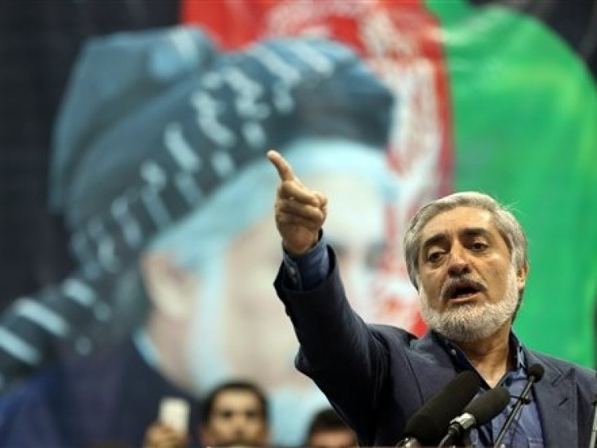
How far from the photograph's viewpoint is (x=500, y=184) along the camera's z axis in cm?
1056

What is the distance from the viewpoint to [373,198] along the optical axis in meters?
10.6

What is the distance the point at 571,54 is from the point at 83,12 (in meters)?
1.96

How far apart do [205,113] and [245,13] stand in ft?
1.41

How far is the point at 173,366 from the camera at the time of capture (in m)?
10.7

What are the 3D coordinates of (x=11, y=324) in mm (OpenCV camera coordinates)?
(-1123, 393, 10682)

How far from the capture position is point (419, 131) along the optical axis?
1065 centimetres

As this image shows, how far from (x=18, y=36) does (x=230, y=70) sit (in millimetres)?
906

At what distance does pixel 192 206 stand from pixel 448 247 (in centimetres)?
554

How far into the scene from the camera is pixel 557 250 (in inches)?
414

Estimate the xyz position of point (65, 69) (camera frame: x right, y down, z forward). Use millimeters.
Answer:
(-934, -619, 10947)

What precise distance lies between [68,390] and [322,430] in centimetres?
158

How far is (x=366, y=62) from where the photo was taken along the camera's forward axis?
10718mm

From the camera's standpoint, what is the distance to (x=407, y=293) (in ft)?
34.1

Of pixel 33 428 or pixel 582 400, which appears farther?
pixel 33 428

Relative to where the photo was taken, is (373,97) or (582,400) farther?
(373,97)

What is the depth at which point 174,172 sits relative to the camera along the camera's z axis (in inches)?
424

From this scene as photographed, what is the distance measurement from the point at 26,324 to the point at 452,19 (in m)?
2.06

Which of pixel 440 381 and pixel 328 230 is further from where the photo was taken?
pixel 328 230

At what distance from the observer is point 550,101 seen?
1060 centimetres

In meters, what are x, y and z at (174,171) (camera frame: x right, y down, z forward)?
(-0.49, -0.21, 10.77)
